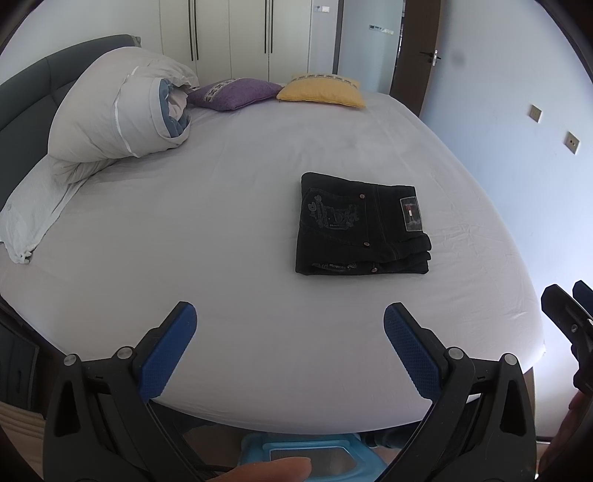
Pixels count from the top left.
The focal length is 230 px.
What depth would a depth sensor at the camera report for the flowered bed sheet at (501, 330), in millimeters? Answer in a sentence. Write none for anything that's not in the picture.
none
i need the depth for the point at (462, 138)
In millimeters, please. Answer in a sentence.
The point at (462, 138) sits 1467 mm from the camera.
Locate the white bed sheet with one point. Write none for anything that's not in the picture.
(230, 222)
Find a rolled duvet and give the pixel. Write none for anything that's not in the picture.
(118, 118)
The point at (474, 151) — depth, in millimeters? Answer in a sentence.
The distance between the lens and the point at (474, 151) is 1343 mm.
